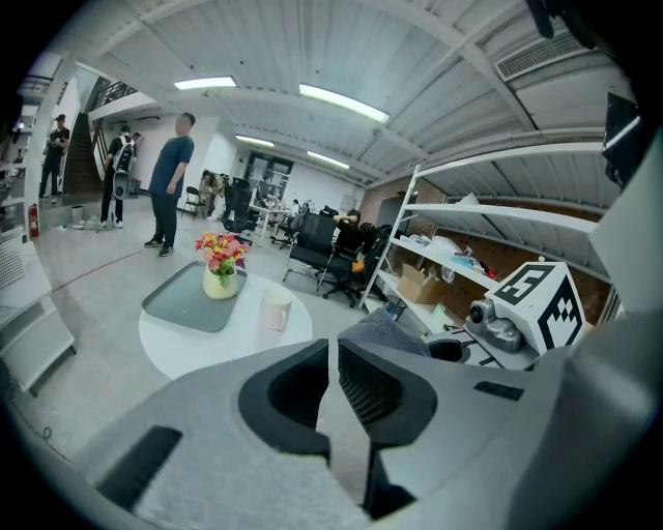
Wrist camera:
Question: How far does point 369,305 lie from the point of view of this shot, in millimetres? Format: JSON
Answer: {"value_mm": 1848}

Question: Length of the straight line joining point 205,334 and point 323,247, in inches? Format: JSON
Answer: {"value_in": 75.5}

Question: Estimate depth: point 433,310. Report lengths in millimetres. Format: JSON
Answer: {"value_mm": 1114}

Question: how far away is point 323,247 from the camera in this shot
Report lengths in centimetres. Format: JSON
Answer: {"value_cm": 215.5}

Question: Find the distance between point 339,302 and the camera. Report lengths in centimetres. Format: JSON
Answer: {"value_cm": 197.8}

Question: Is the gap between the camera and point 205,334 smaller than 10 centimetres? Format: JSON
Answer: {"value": false}

